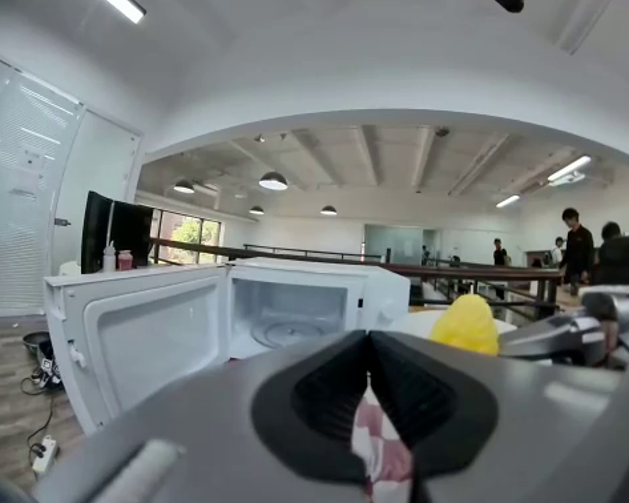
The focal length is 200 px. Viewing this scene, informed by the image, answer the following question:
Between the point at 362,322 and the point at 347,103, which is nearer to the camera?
the point at 362,322

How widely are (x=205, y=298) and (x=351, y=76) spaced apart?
1.769 metres

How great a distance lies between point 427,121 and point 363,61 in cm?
74.2

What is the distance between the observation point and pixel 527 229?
9.844 feet

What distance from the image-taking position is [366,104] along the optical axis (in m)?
1.225

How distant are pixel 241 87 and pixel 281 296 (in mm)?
2131

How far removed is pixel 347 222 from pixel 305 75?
10.669 ft

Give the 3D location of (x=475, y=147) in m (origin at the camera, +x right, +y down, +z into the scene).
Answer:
(2.870, -1.911, 2.606)

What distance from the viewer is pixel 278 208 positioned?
4.985m

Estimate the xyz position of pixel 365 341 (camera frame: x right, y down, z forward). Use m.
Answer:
(0.025, 0.048, 0.101)

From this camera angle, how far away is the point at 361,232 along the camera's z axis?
4306mm

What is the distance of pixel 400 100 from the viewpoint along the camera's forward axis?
1124mm

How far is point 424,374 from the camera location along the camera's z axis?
6.3 cm

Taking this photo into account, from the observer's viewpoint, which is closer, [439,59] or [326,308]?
[326,308]

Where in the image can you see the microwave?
(318, 290)

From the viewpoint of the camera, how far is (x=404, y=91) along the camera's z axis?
1.101 meters

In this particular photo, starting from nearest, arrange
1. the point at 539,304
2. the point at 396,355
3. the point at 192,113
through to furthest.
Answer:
the point at 396,355 → the point at 539,304 → the point at 192,113

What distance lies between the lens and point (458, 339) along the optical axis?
126mm
